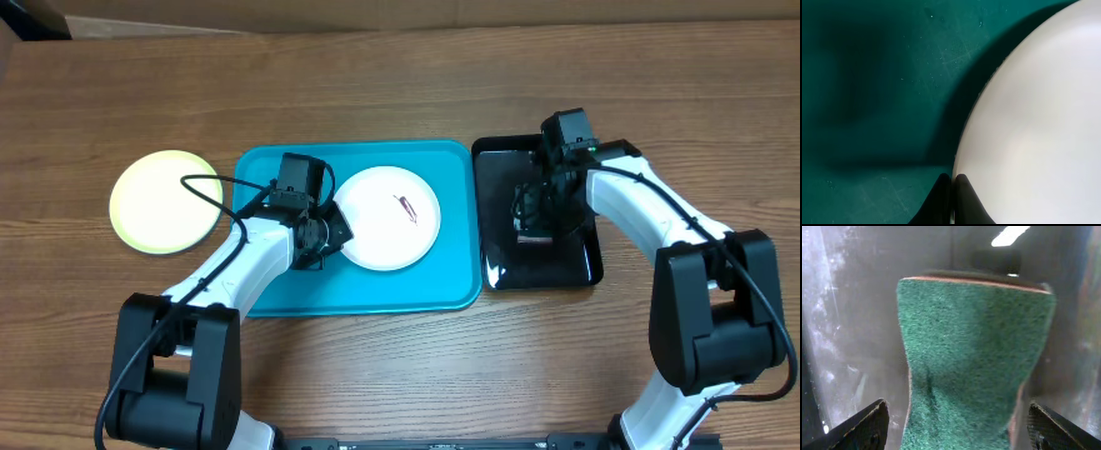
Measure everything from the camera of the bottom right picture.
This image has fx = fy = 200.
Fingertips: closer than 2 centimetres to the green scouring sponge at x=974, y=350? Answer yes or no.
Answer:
No.
